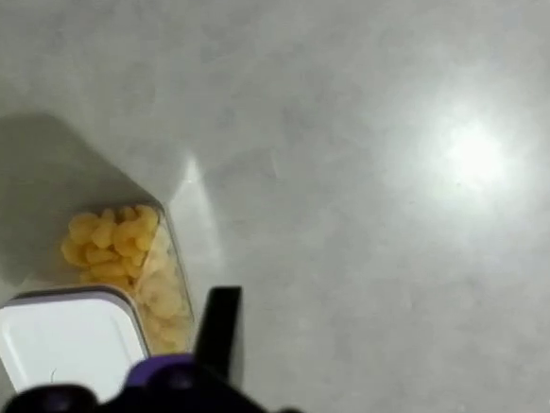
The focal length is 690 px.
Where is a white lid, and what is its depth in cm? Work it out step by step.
Position in the image: (64, 332)
Edge pixels: (0, 355), (142, 339)
Size in the image = √((142 - 0)² + (355 - 339)²) = 143 px
Real size ≈ 10.5 cm
Depth = focal length × real size / size in the image = 690 × 10.5 / 143 = 50.7 cm
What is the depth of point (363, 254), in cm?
64.0
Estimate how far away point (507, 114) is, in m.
0.566
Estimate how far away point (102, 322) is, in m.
0.480
